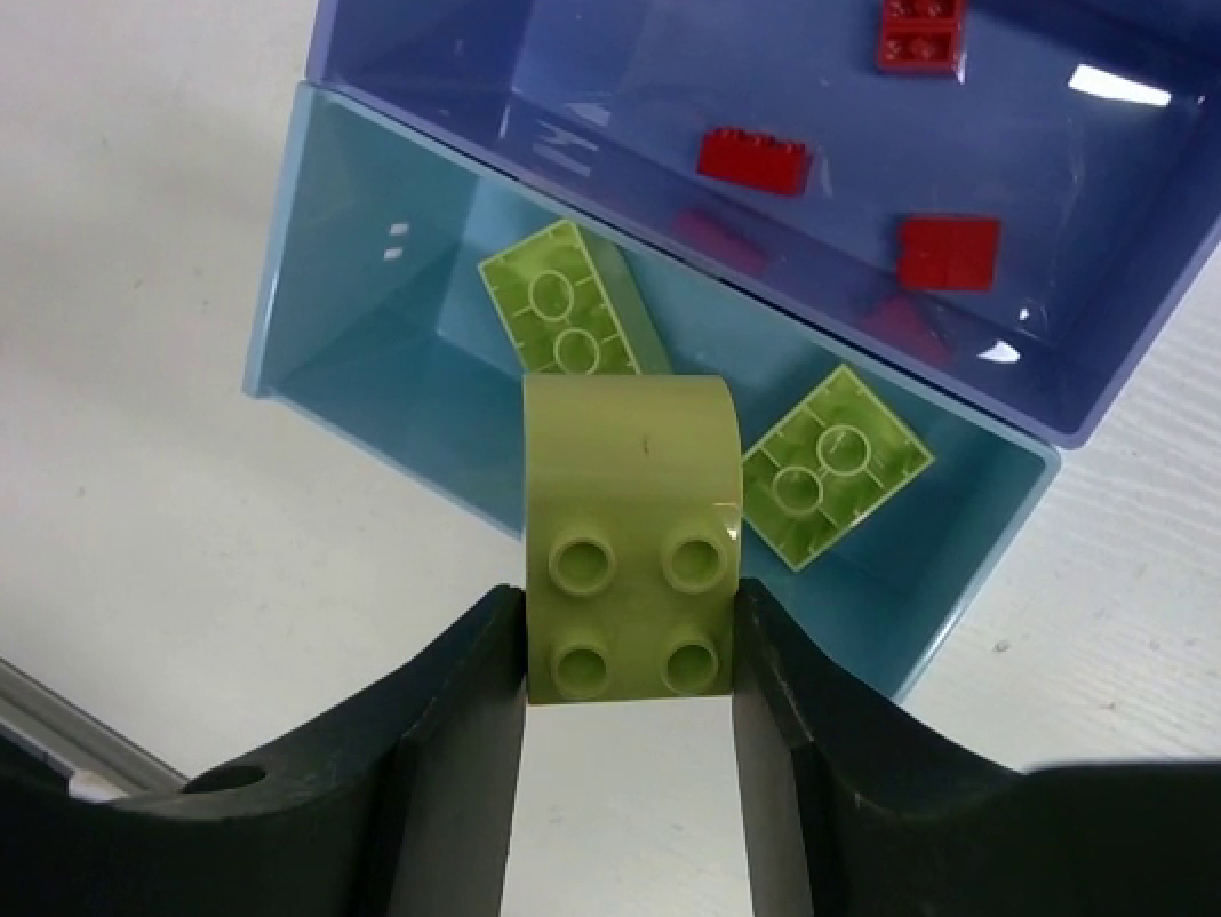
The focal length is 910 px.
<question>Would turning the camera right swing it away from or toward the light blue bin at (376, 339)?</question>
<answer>away from</answer>
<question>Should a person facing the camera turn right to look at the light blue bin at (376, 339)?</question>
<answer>yes</answer>
